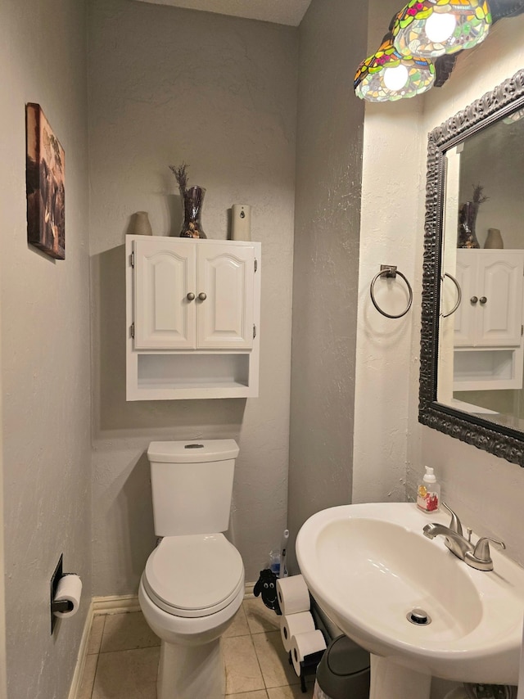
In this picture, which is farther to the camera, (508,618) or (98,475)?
(98,475)

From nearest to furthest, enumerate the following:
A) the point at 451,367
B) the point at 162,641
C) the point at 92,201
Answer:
the point at 451,367 < the point at 162,641 < the point at 92,201

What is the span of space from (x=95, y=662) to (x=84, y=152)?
2105mm

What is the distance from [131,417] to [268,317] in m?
0.81

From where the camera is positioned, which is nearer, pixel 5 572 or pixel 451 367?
pixel 5 572

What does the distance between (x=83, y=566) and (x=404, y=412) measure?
145cm

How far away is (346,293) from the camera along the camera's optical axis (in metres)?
1.53

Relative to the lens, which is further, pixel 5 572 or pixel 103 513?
pixel 103 513

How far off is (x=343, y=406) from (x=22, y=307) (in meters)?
1.05

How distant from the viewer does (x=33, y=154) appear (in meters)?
1.04

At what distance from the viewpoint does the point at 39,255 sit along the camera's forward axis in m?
1.14

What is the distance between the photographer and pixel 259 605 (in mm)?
2115

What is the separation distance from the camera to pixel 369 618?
87 centimetres

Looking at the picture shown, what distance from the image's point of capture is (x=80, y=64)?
175cm

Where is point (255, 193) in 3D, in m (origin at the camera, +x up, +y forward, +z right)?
(0.75, 2.09, -0.03)

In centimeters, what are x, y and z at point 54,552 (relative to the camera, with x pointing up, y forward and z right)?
(-60, 129, -62)

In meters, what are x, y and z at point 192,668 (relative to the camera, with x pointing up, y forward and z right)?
(-1.11, 1.51, -0.24)

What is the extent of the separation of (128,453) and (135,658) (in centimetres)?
83

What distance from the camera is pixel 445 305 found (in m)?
1.31

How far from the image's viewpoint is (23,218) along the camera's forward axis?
100 centimetres

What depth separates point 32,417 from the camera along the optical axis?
1.08 meters

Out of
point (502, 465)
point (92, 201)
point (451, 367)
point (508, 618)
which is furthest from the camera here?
point (92, 201)

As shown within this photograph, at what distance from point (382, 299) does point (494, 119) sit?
0.57m
